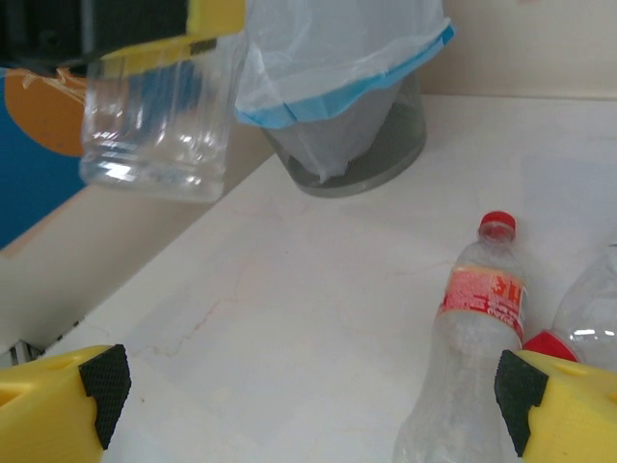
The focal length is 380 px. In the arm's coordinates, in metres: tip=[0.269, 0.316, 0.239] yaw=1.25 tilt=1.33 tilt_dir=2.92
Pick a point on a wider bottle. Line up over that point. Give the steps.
Wider bottle: pixel (453, 426)
Going straight down, the gripper lands: below the picture
Error right in the picture ≈ 0.023 m
Error up in the picture ≈ 0.047 m
Picture right, in the arm's axes = (cos(yaw), sin(yaw)) = (cos(1.25), sin(1.25)) = (0.315, 0.949)
Picture up, in the arm's axes = (-sin(yaw), cos(yaw)) = (-0.949, 0.315)
Move = error right · picture right + error up · picture up = 0.023 · (0.315, 0.949) + 0.047 · (-0.949, 0.315) = (-0.037, 0.037) m
Goal = tip + move = (0.269, 0.316) + (-0.037, 0.037) = (0.232, 0.353) m
Length of the move = √((-0.037)² + 0.037²) = 0.052 m
Lined up before the move (within 0.02 m)? 0.052 ≥ 0.02, so no
